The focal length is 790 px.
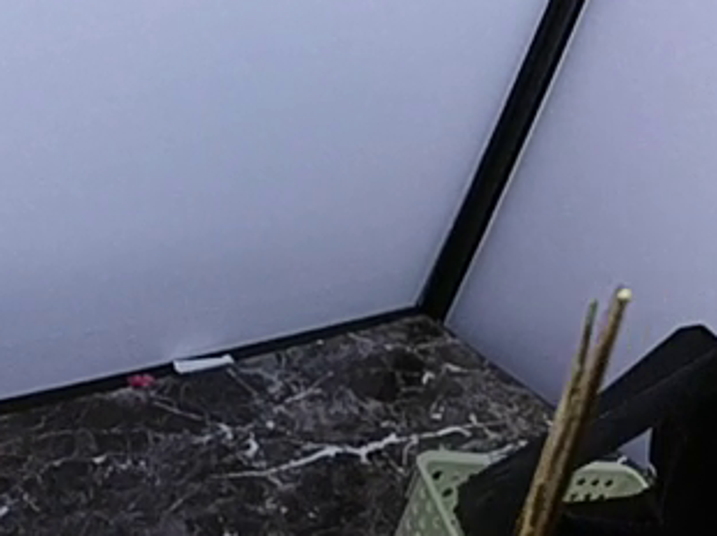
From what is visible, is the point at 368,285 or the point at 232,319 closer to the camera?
the point at 232,319

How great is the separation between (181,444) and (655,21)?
0.66m

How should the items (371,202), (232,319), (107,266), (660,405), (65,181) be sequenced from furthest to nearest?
1. (371,202)
2. (232,319)
3. (107,266)
4. (65,181)
5. (660,405)

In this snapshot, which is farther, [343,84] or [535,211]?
[535,211]

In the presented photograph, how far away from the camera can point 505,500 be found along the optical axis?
0.606 feet

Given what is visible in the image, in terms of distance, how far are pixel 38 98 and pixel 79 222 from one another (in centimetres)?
10.9

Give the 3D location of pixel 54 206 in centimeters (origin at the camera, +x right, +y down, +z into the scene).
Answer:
(-21.7, -4.3, 53.7)

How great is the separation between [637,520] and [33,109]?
1.451 feet

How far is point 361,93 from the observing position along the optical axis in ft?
2.36

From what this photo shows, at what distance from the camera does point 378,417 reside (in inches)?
28.40

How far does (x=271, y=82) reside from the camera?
0.63 m

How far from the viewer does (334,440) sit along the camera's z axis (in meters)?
0.67

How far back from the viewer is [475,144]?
2.989 feet

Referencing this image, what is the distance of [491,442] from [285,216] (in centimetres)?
29.1

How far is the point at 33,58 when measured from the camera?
467 millimetres

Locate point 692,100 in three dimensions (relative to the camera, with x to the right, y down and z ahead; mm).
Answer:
(359, -181, 792)

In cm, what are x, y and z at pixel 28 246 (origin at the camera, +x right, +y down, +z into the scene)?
(-23.6, -1.5, 53.6)

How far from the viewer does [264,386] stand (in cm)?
70.4

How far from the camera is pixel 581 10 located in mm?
866

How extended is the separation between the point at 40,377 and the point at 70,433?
0.233 ft

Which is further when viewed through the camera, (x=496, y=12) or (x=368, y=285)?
(x=368, y=285)

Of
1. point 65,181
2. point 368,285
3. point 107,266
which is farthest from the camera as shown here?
point 368,285

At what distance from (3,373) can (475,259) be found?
23.92 inches
